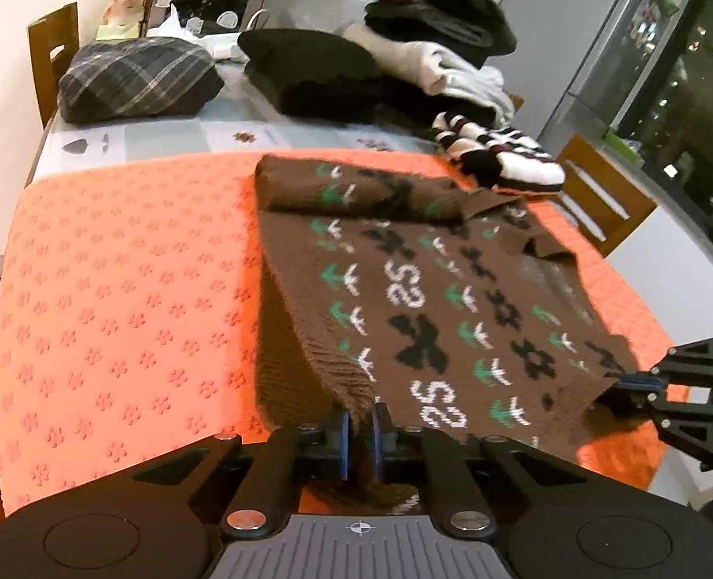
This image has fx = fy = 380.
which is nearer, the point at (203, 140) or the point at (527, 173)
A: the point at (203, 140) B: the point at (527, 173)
A
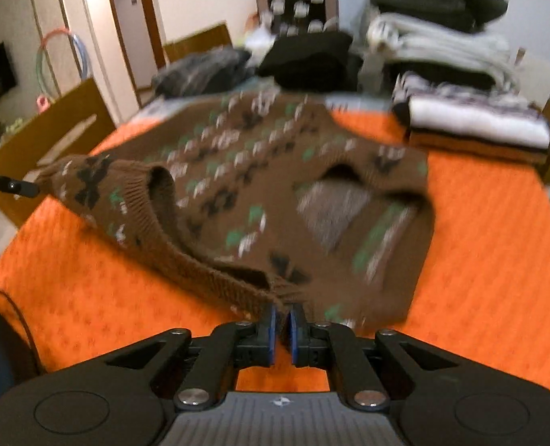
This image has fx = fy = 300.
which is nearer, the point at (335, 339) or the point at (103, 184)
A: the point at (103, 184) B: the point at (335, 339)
B
